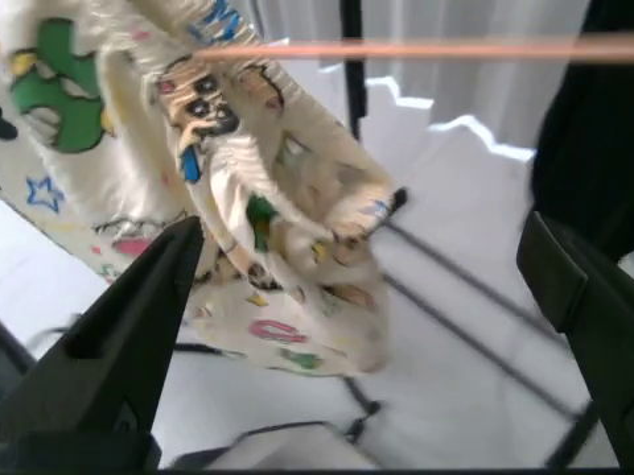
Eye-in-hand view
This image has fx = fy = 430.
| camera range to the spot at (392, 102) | 1.56 meters |
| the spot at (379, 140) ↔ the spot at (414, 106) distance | 0.21 meters |
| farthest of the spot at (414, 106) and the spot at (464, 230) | The spot at (414, 106) |
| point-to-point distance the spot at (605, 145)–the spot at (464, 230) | 0.75 meters |
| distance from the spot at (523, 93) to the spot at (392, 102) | 0.45 meters |
